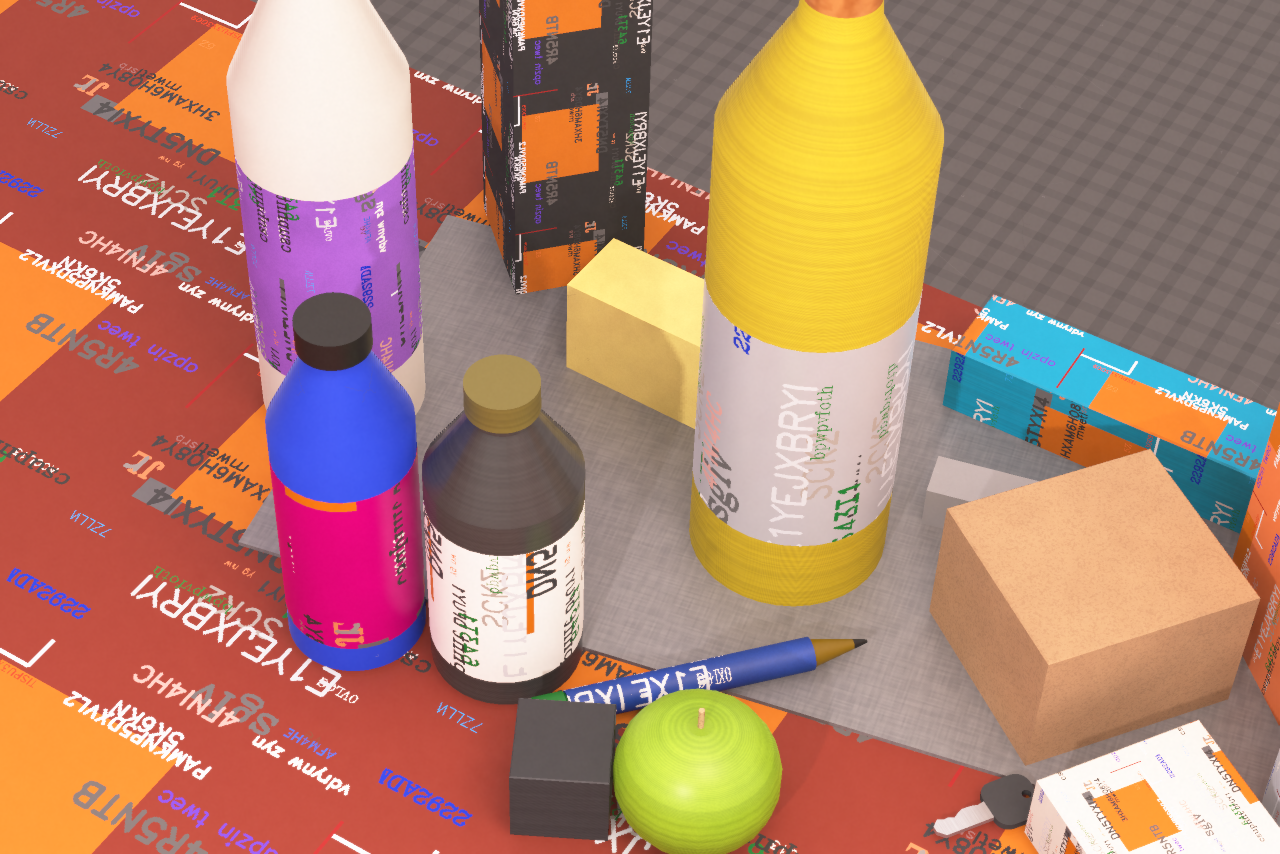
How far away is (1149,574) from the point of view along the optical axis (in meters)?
1.021

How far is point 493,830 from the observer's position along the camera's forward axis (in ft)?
3.317

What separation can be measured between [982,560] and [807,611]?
0.098 meters

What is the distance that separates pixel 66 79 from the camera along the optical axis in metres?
1.336

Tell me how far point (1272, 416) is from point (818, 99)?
12.89 inches

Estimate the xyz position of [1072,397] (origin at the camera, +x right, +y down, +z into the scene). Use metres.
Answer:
(0.196, -0.013, 1.134)

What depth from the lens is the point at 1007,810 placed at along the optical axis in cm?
101.8

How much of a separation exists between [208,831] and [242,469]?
0.198 meters

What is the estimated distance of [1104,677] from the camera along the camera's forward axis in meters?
1.011

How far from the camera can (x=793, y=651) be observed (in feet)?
3.471

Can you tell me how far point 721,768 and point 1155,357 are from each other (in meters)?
1.525

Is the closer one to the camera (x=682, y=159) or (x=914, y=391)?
(x=914, y=391)

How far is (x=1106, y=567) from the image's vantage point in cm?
102.3

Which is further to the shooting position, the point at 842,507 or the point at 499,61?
the point at 499,61

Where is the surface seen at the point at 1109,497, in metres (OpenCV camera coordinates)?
(0.197, 0.030, 1.050)

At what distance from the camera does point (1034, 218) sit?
253.9 centimetres

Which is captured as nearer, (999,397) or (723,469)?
(723,469)
